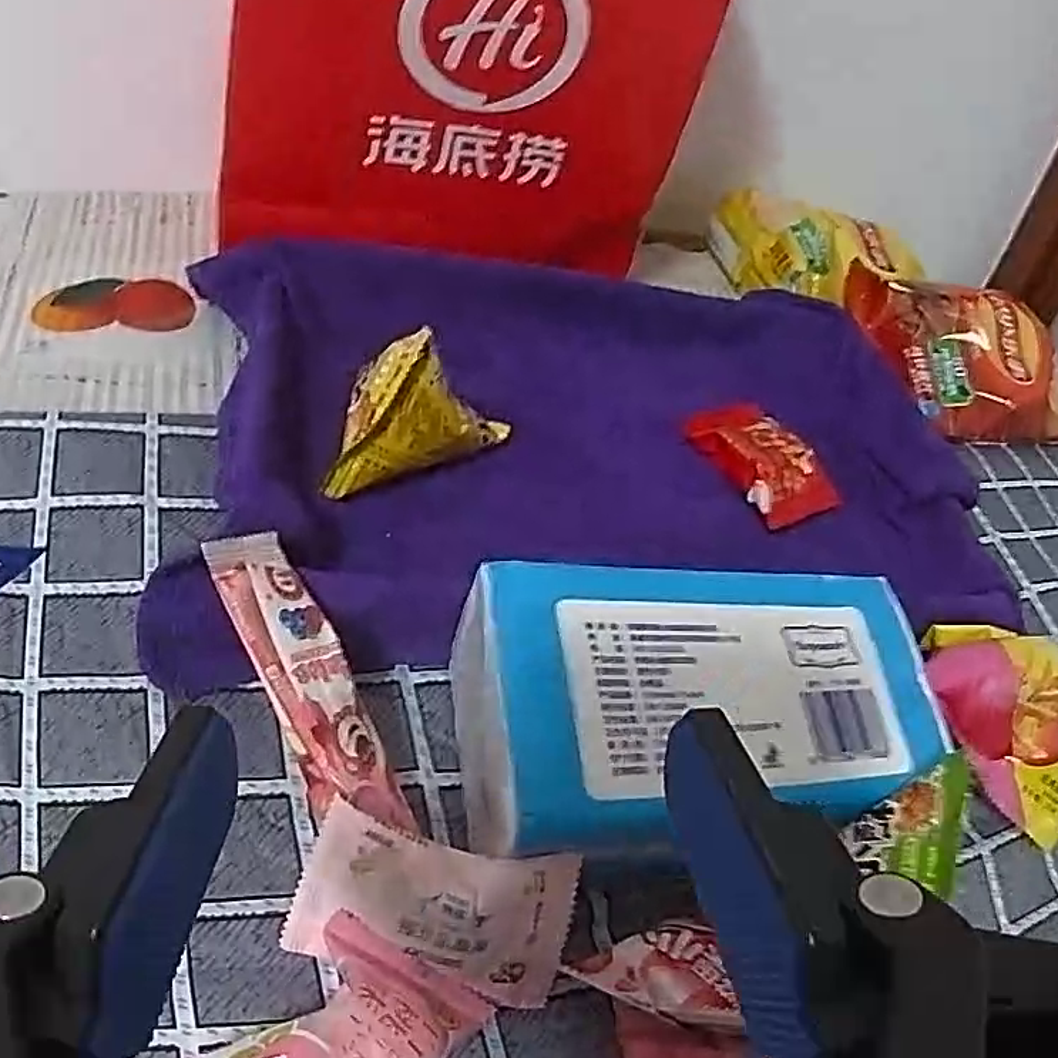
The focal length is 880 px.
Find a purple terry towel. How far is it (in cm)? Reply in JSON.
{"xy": [595, 369], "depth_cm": 43.4}
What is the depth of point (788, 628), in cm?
26.9
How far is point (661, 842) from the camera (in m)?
0.23
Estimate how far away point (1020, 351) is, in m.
0.48
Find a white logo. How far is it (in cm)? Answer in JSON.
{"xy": [501, 29], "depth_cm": 34.5}
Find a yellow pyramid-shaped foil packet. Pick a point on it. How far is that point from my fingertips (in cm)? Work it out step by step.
Where the fingertips would meet: pixel (447, 729), depth: about 13.1 cm
Yellow pyramid-shaped foil packet: pixel (406, 420), depth: about 32.6 cm
Forward = object depth - fingertip depth = 32.6 - 13.1 = 19.5 cm
Right of the fingertips: about -1.6 cm
Down from the fingertips: about -6.5 cm
Distance = sqrt(forward^2 + right^2 + down^2) = sqrt(19.5^2 + (-1.6)^2 + (-6.5)^2) = 20.6 cm
